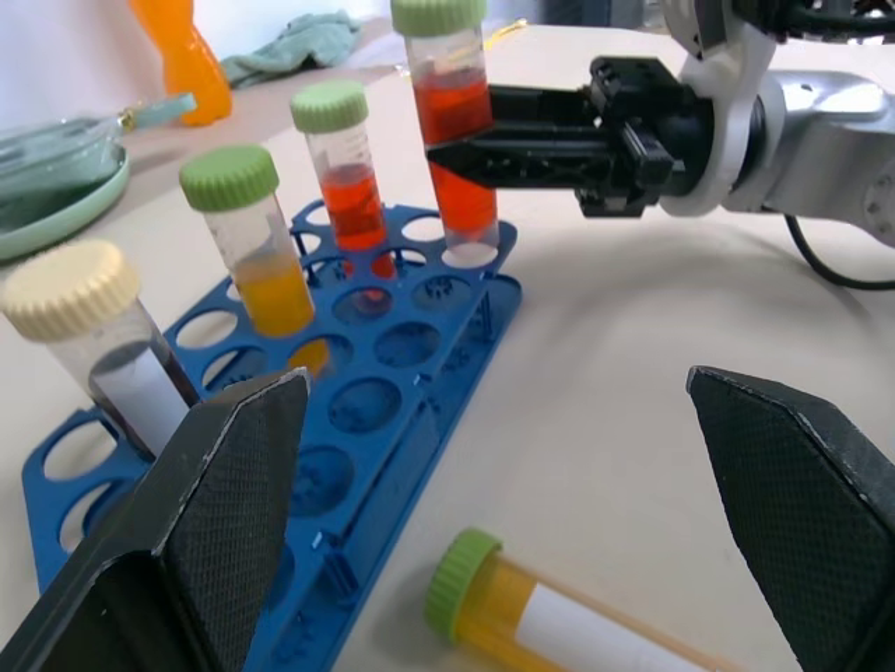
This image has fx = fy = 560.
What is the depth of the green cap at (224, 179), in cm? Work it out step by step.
Actual span: about 3.4 cm
Opposite edges: (185, 193), (274, 163)
Span in the image = sqrt((274 - 185)^2 + (193 - 163)^2) = 94 px
Depth = focal length * actual span / span in the image = 560 * 3.4 / 94 = 20.3 cm
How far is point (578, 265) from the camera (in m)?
0.33
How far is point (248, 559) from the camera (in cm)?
7.2
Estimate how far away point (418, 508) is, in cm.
22.2
